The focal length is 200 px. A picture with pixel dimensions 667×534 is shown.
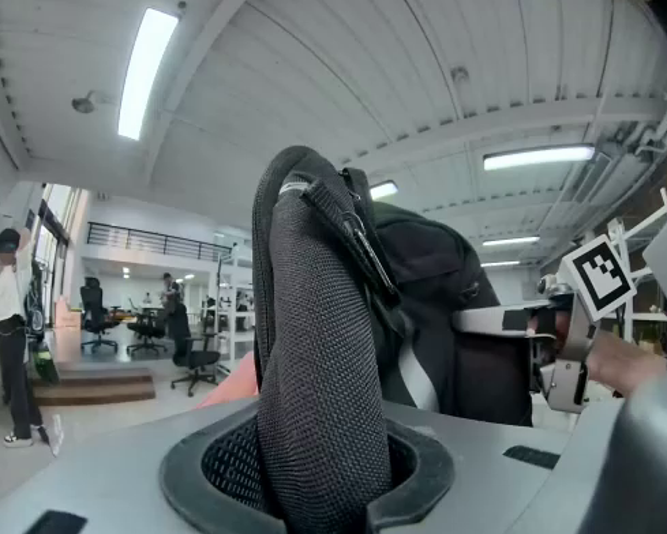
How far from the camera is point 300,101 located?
1.60 meters

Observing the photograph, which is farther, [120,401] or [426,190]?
[426,190]

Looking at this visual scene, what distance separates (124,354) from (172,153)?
300.6 cm

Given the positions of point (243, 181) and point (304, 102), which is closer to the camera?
point (304, 102)

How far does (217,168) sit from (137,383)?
292.9cm

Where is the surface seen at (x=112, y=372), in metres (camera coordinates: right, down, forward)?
(-2.637, 1.226, 1.444)

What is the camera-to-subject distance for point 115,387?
4.239 ft

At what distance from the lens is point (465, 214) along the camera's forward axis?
11.391 feet

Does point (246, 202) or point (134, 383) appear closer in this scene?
point (134, 383)

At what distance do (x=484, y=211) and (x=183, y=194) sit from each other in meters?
4.98

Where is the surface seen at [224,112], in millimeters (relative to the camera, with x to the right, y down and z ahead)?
(-946, -1489, 1561)

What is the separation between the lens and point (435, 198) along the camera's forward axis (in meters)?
3.32

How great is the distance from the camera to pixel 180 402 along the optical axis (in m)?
1.61

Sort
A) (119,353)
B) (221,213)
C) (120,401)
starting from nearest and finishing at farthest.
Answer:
(120,401)
(119,353)
(221,213)

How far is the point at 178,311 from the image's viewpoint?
7.261ft

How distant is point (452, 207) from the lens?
359.9 centimetres

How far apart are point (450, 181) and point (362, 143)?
1.51 meters

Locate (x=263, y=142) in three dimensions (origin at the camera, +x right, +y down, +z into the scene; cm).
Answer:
(-71.2, -139.2, 204.7)

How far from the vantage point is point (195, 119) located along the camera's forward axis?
153.3cm

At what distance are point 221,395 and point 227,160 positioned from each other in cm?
256.0

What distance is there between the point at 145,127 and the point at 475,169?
3882 millimetres

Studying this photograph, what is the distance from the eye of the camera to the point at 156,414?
4.141 feet

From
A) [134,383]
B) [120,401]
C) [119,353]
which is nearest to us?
[120,401]
